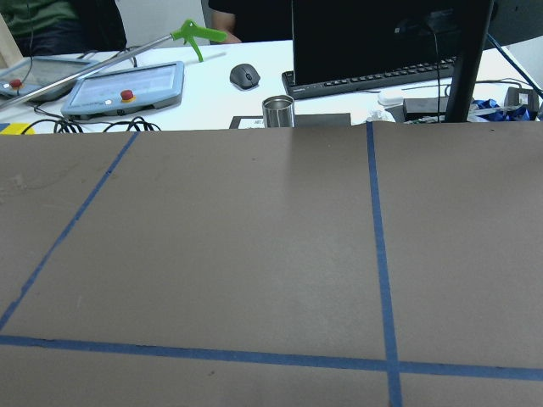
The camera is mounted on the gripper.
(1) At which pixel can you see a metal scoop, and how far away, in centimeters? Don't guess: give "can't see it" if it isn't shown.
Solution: can't see it
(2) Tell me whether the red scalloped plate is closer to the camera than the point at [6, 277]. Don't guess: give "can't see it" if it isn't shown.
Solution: can't see it
(3) Point to the metal can, then give the depth in centimeters. Don't guess: give "can't see it" if it isn't shown.
Solution: [278, 109], 66.8 cm
(4) Which is further into the scene, the point at [2, 300] or the point at [466, 158]?
Solution: the point at [466, 158]
(5) ok so the point at [505, 33] and the point at [44, 170], which one is further away from the camera in this shot
Solution: the point at [505, 33]
